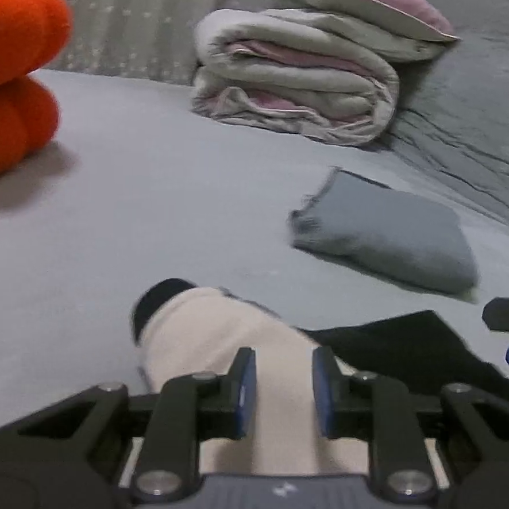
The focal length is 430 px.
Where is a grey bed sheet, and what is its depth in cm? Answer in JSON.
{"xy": [1, 311], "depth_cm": 22.9}
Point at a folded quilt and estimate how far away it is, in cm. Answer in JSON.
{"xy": [294, 81], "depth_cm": 95.0}
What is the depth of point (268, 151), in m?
0.78
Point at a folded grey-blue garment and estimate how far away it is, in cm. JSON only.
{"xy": [386, 242], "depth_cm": 42.4}
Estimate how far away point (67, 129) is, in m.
0.60
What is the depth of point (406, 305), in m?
0.39
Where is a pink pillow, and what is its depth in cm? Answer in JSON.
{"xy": [357, 0], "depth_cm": 89.0}
